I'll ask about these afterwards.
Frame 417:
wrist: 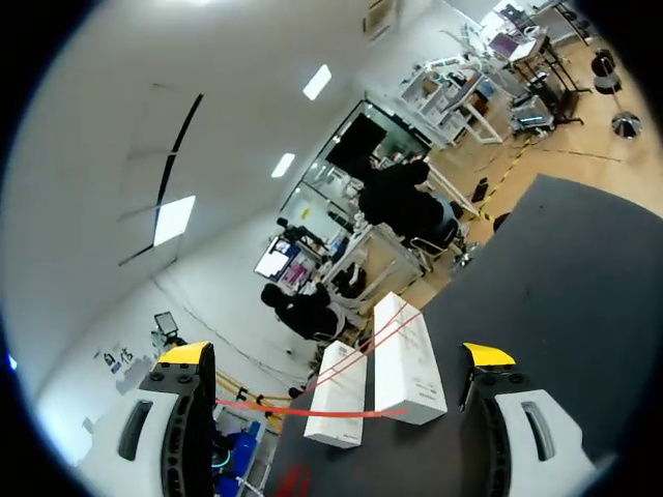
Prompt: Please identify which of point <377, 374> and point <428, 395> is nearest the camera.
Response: Point <428, 395>

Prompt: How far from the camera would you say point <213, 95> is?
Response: 138 centimetres

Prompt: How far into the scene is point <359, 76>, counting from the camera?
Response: 353 centimetres

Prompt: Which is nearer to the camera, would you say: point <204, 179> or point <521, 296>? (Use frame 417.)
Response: Point <521, 296>

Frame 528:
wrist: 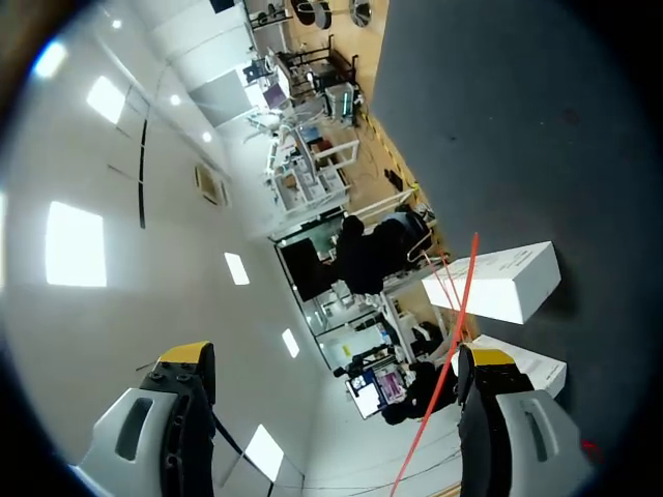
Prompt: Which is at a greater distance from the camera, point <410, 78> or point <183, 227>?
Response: Point <183, 227>

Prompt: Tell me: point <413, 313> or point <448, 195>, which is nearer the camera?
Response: Point <448, 195>

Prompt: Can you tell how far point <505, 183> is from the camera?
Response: 24 centimetres

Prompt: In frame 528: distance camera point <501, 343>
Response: 36 centimetres

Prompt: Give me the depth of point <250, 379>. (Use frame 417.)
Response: 216 centimetres

